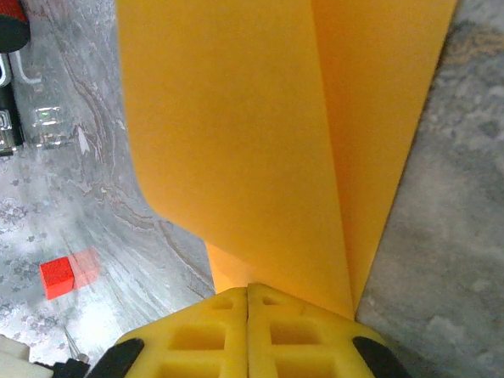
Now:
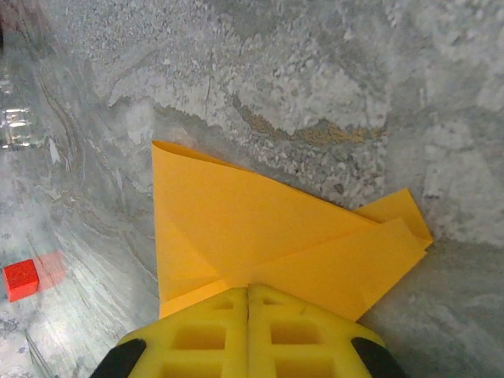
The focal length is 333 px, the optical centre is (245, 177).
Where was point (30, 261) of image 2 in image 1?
[65, 258]
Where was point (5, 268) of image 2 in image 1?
[42, 266]
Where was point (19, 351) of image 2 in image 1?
[60, 347]
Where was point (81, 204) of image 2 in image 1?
[112, 194]
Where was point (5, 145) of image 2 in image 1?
[39, 144]
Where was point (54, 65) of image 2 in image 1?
[79, 44]
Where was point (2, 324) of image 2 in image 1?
[42, 320]
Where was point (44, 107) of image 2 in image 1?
[71, 94]
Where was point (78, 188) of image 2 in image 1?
[108, 177]
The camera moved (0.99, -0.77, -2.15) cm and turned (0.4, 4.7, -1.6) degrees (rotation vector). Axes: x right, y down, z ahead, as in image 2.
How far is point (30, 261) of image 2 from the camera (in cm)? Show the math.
Same point in image 1: (65, 258)
Lens distortion: small
Without the rotation = (65, 258) rotated by (-0.4, -4.7, 1.6) degrees = (25, 259)
Shift in x = 25 - 30 = -5 px, too small to triangulate
Estimated depth ≈ 39.5 cm
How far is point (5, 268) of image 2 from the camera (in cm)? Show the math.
Same point in image 1: (42, 266)
Lens distortion: small
Without the rotation = (42, 266) rotated by (-0.4, -4.7, 1.6) degrees = (-1, 267)
Shift in x = -1 - 5 = -6 px, too small to triangulate
Estimated depth ≈ 37.8 cm
